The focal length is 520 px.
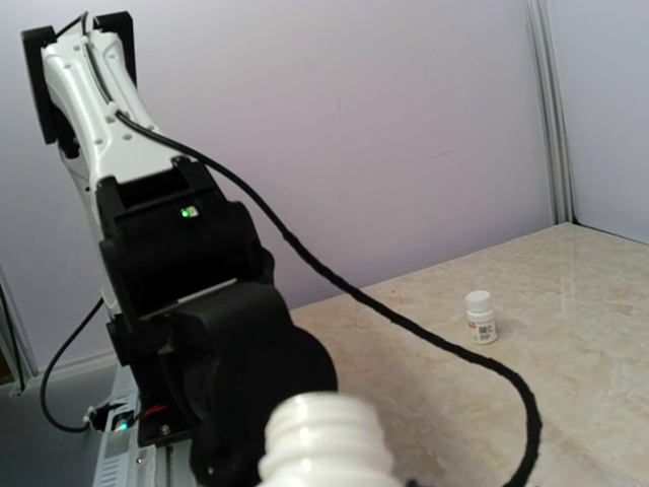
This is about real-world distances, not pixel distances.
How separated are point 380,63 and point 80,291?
61.0cm

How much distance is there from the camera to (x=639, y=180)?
779mm

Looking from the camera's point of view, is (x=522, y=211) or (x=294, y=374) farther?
(x=522, y=211)

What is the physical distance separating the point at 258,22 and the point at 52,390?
0.643 metres

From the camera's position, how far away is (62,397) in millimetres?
689

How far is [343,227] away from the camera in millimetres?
873

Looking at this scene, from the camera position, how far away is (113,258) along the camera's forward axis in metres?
0.253

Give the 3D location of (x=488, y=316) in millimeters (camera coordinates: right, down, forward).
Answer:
(197, 84, 586)

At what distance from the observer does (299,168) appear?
2.728 feet

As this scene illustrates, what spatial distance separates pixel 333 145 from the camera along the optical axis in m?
0.838

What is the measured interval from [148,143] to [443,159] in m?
0.683

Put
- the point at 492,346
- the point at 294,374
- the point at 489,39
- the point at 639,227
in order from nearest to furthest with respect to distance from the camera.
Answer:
the point at 294,374 < the point at 492,346 < the point at 639,227 < the point at 489,39

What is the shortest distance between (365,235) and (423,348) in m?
0.304

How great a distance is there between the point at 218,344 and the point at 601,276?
2.175ft

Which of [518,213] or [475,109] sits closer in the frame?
[475,109]

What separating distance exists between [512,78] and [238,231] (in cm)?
80.1

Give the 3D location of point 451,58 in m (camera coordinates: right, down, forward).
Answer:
(0.232, -0.325, 0.863)

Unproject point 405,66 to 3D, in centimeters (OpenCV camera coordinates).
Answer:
(14.4, -30.0, 84.2)

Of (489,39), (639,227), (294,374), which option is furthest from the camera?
(489,39)

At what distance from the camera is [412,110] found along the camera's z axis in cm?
86.3

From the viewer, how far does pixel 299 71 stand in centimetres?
79.6

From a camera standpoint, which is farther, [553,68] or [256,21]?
[553,68]

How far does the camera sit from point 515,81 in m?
0.908
